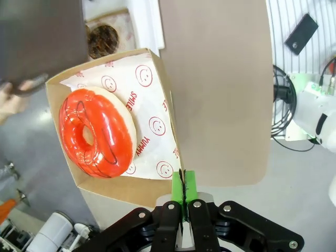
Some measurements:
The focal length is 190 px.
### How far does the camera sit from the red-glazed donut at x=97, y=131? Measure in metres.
0.160 m from the camera.

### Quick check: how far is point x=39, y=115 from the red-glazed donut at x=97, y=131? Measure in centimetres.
About 199.9 cm.

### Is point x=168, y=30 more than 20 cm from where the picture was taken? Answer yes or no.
Yes

